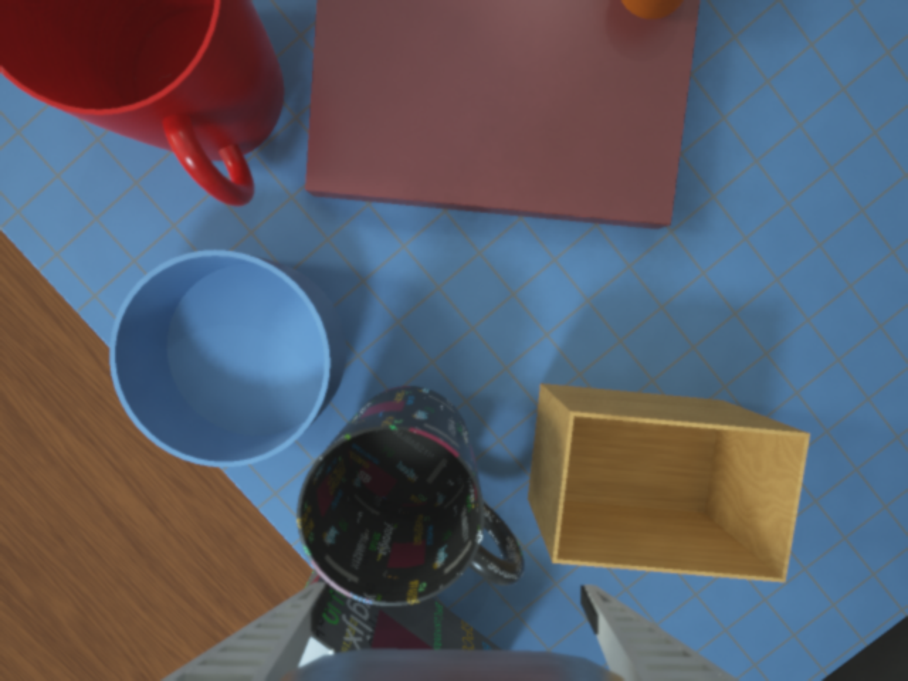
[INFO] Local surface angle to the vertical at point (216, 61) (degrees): 1
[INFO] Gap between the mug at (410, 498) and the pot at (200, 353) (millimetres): 14
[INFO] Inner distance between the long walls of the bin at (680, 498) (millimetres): 63
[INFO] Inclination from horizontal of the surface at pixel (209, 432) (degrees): 87
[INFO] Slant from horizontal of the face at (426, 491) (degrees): 1
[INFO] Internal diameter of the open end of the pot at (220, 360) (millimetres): 95
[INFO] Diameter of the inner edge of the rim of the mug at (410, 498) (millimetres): 68
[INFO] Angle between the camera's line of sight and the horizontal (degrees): 85
